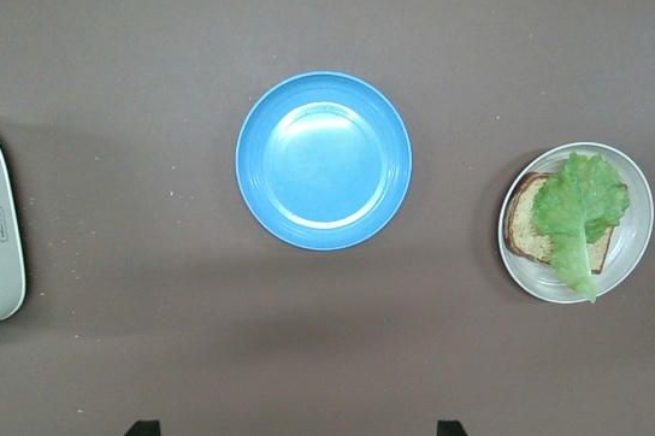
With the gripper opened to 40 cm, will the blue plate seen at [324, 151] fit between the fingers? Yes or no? yes
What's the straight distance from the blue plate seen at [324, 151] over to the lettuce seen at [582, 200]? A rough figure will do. approx. 30 cm
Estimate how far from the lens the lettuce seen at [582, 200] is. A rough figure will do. approx. 54 cm
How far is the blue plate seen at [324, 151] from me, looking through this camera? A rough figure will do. approx. 54 cm
